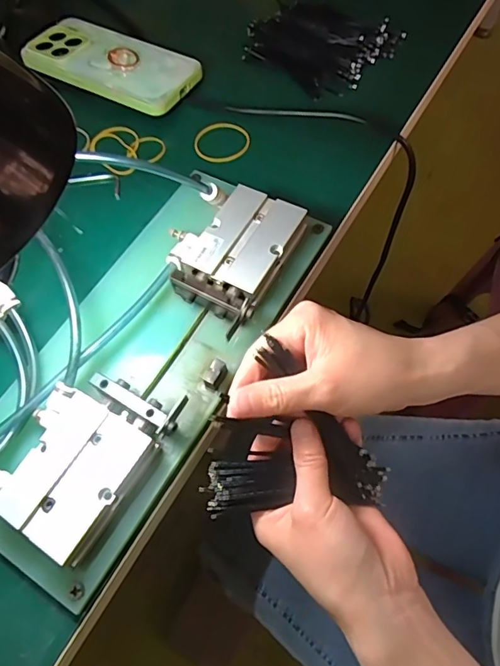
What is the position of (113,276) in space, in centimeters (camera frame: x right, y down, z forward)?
(-9.7, -4.0, 34.0)

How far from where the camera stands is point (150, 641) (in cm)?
85.4

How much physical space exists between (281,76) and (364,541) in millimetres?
381

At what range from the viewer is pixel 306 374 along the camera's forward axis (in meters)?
0.26

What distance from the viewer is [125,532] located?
0.26 m

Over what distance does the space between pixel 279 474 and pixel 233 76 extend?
1.160 feet

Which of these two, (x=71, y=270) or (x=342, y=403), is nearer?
(x=342, y=403)

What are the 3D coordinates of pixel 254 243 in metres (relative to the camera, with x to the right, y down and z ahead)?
(0.003, -0.059, 0.317)

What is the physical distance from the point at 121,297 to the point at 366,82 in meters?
0.29

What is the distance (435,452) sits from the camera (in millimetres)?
477

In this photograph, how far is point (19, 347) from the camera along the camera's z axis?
0.989ft

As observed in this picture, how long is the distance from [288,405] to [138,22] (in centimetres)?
43.7

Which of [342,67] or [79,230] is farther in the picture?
[342,67]

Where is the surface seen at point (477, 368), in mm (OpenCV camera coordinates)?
(126, 20, 266)

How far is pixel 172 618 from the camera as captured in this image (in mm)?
881

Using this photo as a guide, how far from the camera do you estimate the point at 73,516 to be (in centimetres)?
24.6

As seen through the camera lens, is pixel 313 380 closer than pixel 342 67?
Yes

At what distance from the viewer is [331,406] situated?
0.831 ft

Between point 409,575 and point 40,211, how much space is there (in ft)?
0.83

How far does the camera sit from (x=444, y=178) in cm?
131.1

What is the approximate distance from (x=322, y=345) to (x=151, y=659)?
2.751 ft

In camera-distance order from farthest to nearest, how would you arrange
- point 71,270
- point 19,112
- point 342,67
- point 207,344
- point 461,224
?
1. point 461,224
2. point 342,67
3. point 71,270
4. point 207,344
5. point 19,112

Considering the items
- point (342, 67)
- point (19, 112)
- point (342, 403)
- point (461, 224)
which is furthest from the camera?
point (461, 224)
